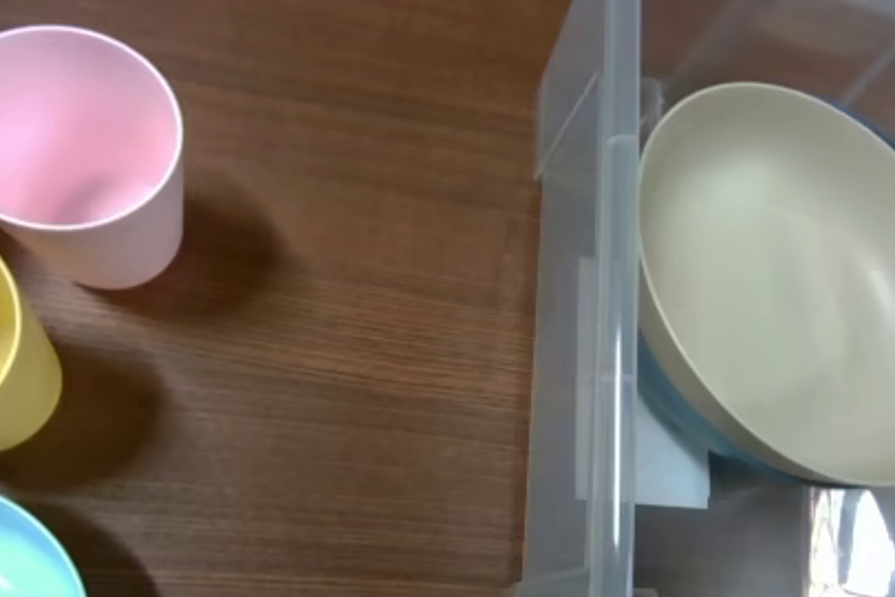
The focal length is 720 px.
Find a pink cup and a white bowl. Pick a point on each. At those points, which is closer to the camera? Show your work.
Pink cup: pixel (54, 124), depth ≈ 27.3 cm
White bowl: pixel (818, 322), depth ≈ 37.2 cm
Compare the depths: 27.3 < 37.2
Closer to the camera: pink cup
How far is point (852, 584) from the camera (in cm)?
36.7
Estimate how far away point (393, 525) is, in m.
0.315
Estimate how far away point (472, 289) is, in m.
0.351
